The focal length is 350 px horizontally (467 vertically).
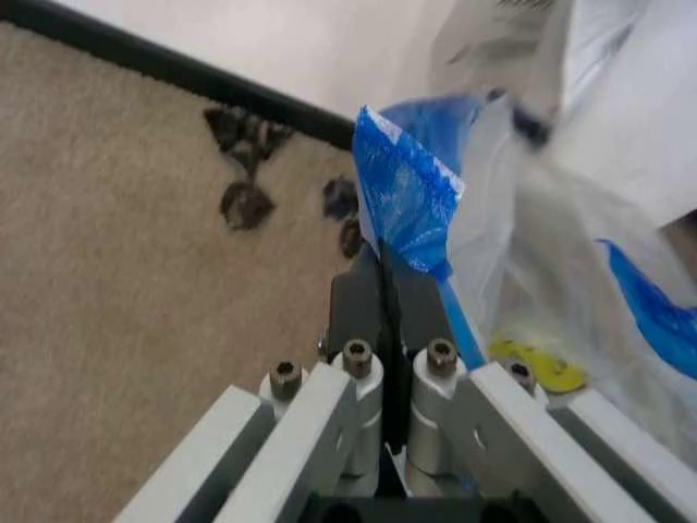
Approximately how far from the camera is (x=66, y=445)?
37.0 cm

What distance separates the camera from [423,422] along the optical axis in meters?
0.090

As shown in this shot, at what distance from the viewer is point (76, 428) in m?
0.376

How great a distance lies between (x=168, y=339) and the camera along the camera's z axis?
17.03 inches

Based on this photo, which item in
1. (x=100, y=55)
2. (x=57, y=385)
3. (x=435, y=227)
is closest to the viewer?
(x=435, y=227)

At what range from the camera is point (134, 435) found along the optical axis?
39.5 cm

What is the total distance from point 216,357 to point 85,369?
139 millimetres

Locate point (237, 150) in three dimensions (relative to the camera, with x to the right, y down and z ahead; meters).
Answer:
(-0.162, -0.126, 0.529)

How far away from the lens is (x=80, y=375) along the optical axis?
390 mm

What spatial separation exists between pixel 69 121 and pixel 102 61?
3.26 inches

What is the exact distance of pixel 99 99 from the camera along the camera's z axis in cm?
47.5

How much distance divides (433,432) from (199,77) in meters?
0.522

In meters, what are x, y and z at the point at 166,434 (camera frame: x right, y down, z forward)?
(-0.209, 0.148, 0.407)

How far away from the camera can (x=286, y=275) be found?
1.678ft

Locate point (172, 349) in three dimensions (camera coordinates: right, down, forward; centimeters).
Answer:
(-21.3, 7.9, 43.2)

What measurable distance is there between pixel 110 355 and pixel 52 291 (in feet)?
0.279

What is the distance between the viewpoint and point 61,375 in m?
0.384

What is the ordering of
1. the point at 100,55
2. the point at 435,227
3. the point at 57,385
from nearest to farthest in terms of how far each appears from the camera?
the point at 435,227
the point at 57,385
the point at 100,55

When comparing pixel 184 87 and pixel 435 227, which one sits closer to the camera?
pixel 435 227

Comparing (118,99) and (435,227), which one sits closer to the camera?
(435,227)

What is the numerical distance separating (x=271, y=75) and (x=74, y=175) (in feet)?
0.879

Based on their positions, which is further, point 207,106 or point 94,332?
point 207,106

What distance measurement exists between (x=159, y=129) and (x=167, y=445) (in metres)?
0.317
